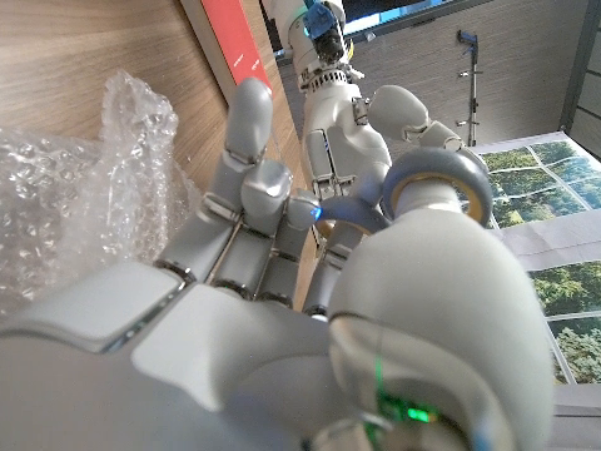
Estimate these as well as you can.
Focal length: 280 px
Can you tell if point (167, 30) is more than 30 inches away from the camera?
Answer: No
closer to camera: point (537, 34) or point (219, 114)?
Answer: Point (219, 114)
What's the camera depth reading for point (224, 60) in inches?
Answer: 17.8 inches
